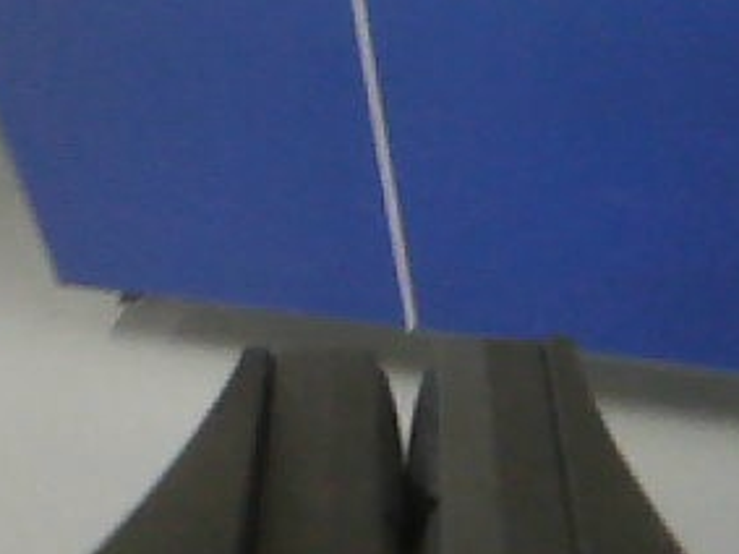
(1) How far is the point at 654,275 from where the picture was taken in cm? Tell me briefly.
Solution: Looks like 110.7 centimeters.
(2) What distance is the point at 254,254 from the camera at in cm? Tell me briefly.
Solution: Around 126.2 centimeters.
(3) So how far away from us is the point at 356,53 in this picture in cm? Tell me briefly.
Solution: 104.7 centimeters, roughly.
